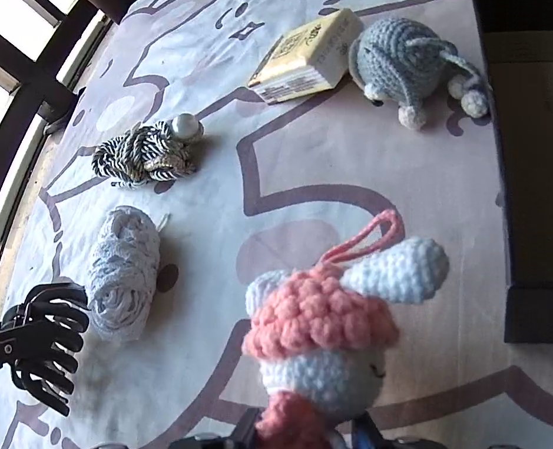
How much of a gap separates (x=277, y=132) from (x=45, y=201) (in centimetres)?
30.5

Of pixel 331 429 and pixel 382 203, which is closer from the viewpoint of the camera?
pixel 331 429

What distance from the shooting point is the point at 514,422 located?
0.470 feet

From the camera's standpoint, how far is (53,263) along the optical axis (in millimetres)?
363

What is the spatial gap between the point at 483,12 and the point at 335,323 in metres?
0.190

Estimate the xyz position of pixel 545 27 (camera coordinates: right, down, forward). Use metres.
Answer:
(0.142, -0.118, 0.192)

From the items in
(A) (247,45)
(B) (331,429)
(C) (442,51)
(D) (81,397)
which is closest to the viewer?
(B) (331,429)

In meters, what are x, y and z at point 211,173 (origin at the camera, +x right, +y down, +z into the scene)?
(-0.044, -0.036, 0.297)

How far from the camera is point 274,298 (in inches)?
5.19

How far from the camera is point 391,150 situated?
235 millimetres

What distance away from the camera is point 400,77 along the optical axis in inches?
8.38

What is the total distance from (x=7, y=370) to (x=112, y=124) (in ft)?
0.856

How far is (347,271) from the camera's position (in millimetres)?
125

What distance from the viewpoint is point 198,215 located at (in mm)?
283

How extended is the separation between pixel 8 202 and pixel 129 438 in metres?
0.537

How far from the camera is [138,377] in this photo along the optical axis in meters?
0.248

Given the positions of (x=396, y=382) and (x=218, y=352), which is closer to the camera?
(x=396, y=382)

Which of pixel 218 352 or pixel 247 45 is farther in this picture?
pixel 247 45

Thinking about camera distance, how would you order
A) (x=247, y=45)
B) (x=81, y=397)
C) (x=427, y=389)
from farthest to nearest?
(x=247, y=45), (x=81, y=397), (x=427, y=389)

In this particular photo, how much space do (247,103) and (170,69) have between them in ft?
0.481

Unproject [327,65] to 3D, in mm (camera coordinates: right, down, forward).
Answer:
(27, -93, 240)

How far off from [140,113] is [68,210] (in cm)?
11.4

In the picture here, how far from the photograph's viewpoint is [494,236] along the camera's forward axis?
18.5cm
